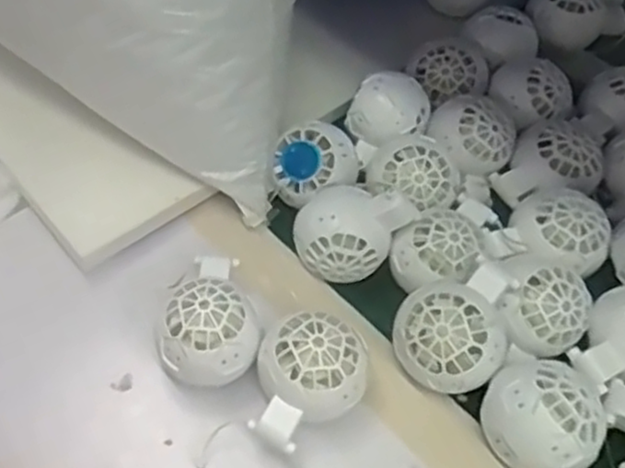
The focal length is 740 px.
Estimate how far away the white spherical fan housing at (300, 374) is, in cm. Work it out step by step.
Opposite edges: (291, 314), (290, 453)
Physical size: about 8.0 cm
Size in pixels = sqrt((291 - 290)^2 + (453 - 314)^2) = 139 px
Distance = focal length * physical size / size in pixels = 740 * 8.0 / 139 = 42.6 cm
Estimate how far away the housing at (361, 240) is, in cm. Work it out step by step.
Opposite edges: (295, 217), (418, 217)
Physical size: about 8.2 cm
Size in pixels = 418 - 295 = 123 px
Distance = focal length * physical size / size in pixels = 740 * 8.2 / 123 = 49.3 cm
